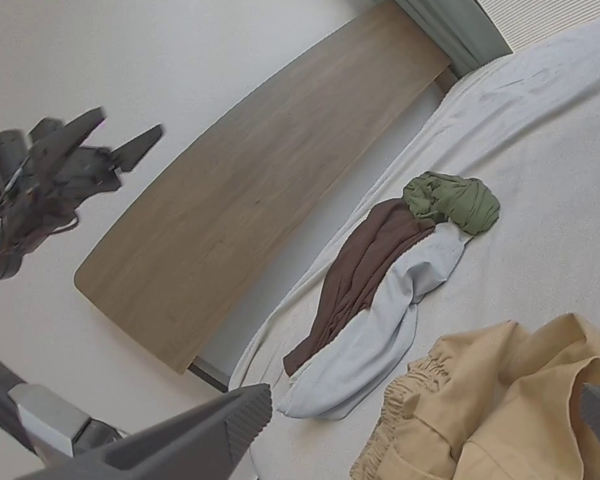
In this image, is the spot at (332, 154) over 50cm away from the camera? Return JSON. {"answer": true}
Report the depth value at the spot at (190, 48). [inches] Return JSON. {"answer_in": 40.6}
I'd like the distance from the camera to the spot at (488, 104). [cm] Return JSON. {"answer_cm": 76.3}
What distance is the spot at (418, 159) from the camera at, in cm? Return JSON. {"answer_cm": 89.2}
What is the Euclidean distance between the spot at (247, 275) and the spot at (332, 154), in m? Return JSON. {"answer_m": 0.454}
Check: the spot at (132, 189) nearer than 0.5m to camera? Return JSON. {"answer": false}
